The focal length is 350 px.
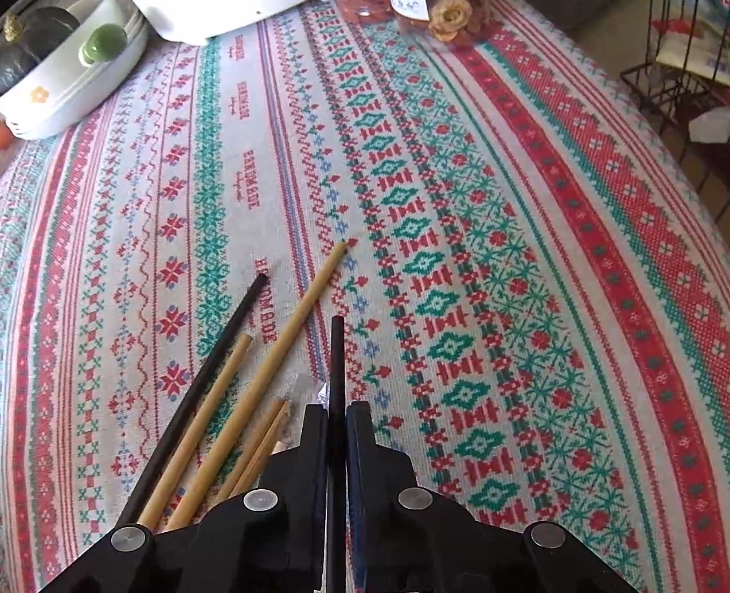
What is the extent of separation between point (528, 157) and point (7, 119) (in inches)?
16.62

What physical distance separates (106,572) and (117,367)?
0.15 meters

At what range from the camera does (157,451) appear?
0.507 ft

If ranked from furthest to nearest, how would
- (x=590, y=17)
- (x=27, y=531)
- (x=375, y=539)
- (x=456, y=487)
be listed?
1. (x=590, y=17)
2. (x=27, y=531)
3. (x=456, y=487)
4. (x=375, y=539)

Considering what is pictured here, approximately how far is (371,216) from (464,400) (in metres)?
0.09

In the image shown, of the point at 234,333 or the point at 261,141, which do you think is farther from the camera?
the point at 261,141

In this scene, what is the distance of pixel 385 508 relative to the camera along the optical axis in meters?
0.08

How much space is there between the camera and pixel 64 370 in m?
0.19

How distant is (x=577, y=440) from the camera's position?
0.406 ft

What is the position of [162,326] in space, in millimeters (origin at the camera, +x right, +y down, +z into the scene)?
(-95, 14, 184)

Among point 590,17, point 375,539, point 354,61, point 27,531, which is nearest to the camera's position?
point 375,539

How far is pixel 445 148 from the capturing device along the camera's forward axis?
0.616ft

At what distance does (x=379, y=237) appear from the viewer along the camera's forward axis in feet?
0.58

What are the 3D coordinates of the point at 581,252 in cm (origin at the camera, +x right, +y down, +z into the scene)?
(8.5, -1.7, 15.0)

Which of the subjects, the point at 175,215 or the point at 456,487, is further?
the point at 175,215

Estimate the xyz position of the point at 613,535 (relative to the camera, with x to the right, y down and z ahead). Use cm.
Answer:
(8.3, 7.7, 10.6)

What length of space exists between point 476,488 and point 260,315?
0.11 metres

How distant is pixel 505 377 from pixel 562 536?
0.249ft

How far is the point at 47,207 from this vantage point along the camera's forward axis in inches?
10.13

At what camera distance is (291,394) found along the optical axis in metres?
0.16

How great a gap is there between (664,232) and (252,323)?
0.18 m

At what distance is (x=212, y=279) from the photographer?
0.19 metres

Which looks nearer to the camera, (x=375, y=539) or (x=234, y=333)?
(x=375, y=539)
